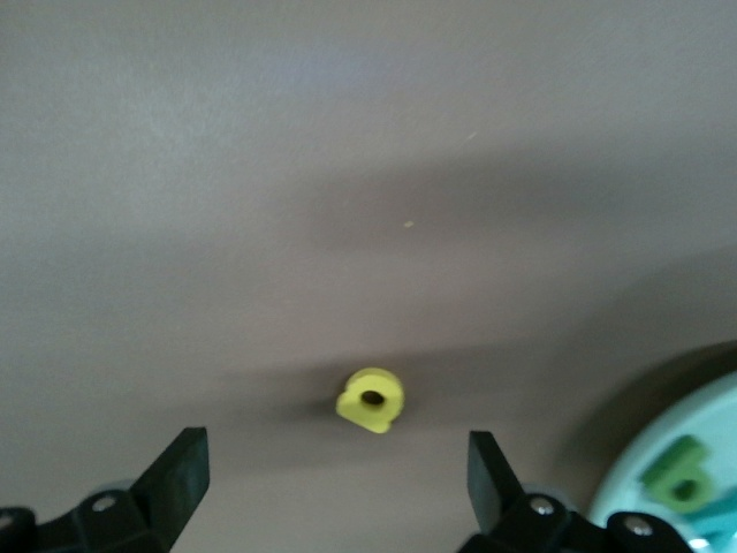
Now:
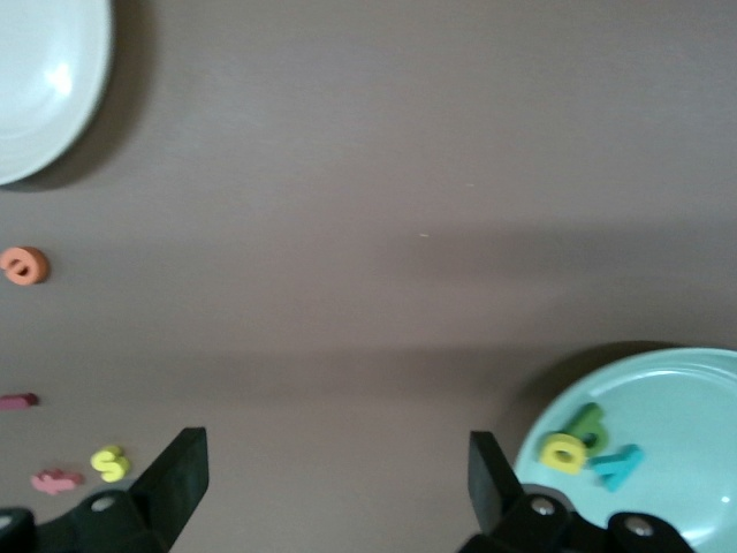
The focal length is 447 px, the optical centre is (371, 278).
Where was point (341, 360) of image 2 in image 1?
[311, 416]
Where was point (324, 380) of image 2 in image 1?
[290, 447]
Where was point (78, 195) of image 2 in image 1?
out of view
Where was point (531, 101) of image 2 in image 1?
out of view
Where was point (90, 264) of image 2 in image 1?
out of view
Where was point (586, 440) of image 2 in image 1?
[681, 489]
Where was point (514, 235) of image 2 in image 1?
[555, 202]
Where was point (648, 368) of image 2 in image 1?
out of view
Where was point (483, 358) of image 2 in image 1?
[520, 391]
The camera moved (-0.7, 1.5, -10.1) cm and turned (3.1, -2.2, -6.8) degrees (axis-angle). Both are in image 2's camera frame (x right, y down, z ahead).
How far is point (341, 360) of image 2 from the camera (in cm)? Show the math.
Same point in image 1: (311, 416)
Lens distortion: small
Without the rotation = (311, 416) rotated by (-3.1, 2.2, 6.8) degrees = (310, 435)
Shift in y = 435 - 360 = 75 px
Pixels from centre = 435 - 278 = 157 px
Depth = (focal length · move down - pixels from centre · move ahead) / shift = (447 · 1.5 - 157 · (-10.1)) / 75 = (670.5 - (-1585.7)) / 75 = 2256.2 / 75 = 30.1 cm
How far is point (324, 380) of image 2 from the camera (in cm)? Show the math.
Same point in image 1: (290, 447)
Lens distortion: small
Without the rotation = (290, 447) rotated by (-3.1, 2.2, 6.8) degrees = (285, 464)
Shift in y = 464 - 380 = 84 px
Pixels from centre = 464 - 278 = 186 px
Depth = (focal length · move down - pixels from centre · move ahead) / shift = (447 · 1.5 - 186 · (-10.1)) / 84 = (670.5 - (-1878.6)) / 84 = 2549.1 / 84 = 30.3 cm
